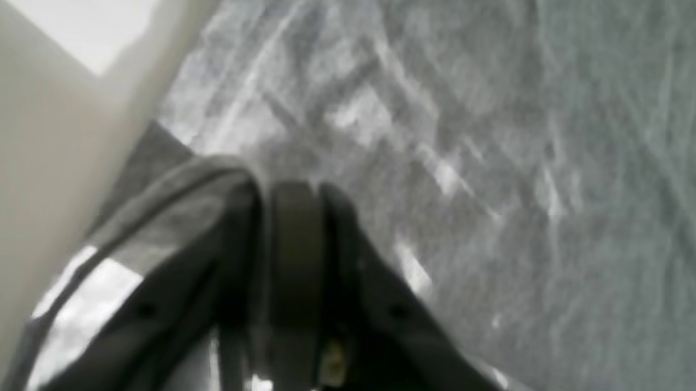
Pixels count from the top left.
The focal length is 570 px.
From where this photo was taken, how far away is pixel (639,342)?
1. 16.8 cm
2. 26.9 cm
2.
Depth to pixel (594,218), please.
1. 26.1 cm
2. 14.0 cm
1.
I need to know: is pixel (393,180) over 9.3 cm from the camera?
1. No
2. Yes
2.
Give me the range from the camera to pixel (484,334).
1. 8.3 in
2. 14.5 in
1.
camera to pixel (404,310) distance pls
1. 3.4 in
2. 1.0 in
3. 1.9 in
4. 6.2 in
1.
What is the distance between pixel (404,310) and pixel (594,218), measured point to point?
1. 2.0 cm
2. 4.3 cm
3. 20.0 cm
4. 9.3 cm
3.
